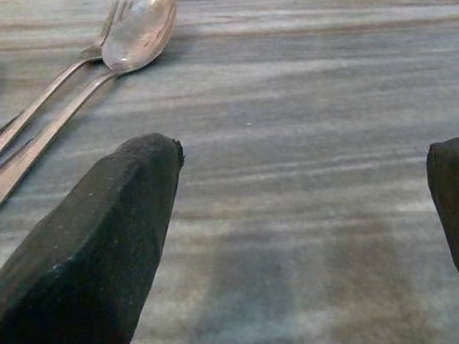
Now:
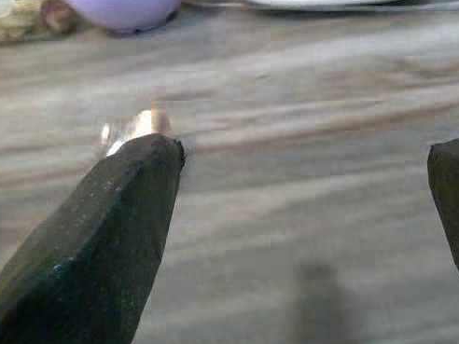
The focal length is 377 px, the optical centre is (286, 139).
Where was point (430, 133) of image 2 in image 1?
[420, 36]
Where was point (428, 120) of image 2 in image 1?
[419, 28]
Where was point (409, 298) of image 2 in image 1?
[386, 139]
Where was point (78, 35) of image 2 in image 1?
out of view
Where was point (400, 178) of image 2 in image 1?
[388, 64]
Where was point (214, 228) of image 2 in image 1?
[212, 87]
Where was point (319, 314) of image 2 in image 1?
[304, 145]
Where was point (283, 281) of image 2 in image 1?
[273, 123]
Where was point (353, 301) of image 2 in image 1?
[335, 138]
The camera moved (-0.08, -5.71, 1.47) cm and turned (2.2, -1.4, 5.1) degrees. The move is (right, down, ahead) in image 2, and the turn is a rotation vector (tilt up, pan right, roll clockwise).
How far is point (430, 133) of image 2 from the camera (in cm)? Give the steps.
Match in image 1: (420, 36)
Lens distortion: small
Corrected for the turn = (420, 36) rotated by (-2.2, 1.4, -5.1) degrees = (420, 39)
Shift in y = 39 - 133 = -94 px
Pixels from centre = 39 - 139 = -100 px
Depth = (focal length * move down - pixels from centre * move ahead) / shift = (377 * (-5.71) - (-100) * 1.47) / (-94) = (-2152.67 - (-147)) / (-94) = -2005.67 / (-94) = 21.3 cm
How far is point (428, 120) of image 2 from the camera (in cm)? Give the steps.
Match in image 1: (419, 28)
Lens distortion: small
Corrected for the turn = (419, 28) rotated by (-2.2, 1.4, -5.1) degrees = (418, 31)
Shift in y = 31 - 120 = -89 px
Pixels from centre = 31 - 139 = -108 px
Depth = (focal length * move down - pixels from centre * move ahead) / shift = (377 * (-5.71) - (-108) * 1.47) / (-89) = (-2152.67 - (-158.76)) / (-89) = -1993.91 / (-89) = 22.4 cm
